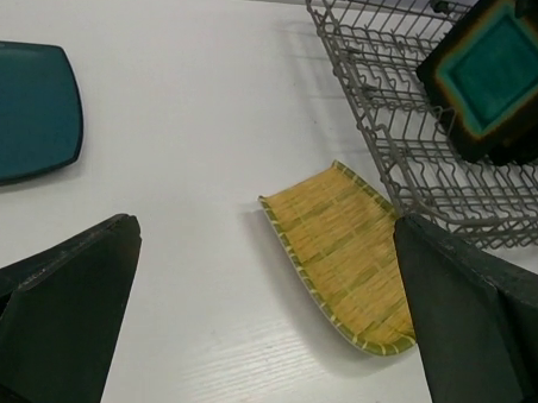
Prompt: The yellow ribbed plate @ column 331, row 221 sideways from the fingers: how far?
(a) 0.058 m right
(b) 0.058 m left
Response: a

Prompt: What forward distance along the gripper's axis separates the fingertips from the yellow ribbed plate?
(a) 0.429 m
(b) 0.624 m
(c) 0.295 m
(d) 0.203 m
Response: d

